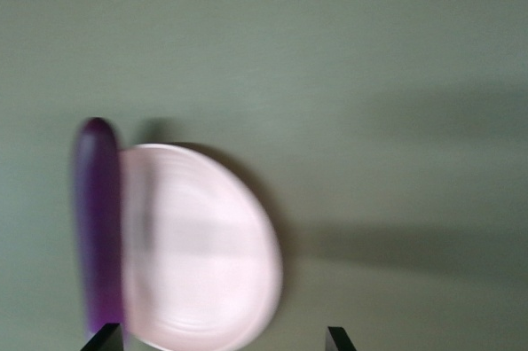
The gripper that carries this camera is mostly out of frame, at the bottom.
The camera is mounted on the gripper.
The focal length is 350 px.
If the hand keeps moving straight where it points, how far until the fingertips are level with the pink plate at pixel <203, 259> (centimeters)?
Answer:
14.2 cm.
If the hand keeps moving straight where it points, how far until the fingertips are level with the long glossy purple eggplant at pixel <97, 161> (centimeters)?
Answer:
8.7 cm.
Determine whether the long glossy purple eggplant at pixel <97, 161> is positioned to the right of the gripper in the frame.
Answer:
no
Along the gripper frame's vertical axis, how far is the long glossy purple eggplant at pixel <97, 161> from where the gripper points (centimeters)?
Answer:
Shift 9.4 cm up.
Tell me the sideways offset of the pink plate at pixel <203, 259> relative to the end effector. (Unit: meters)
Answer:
From here, 0.028 m left.
